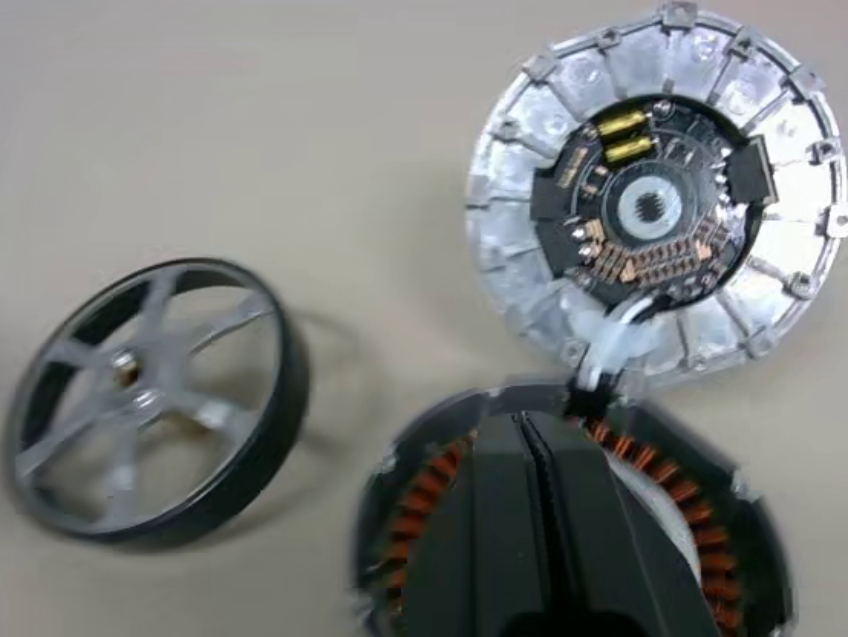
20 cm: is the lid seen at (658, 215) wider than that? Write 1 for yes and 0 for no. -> 0
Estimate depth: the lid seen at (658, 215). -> 14.7 cm
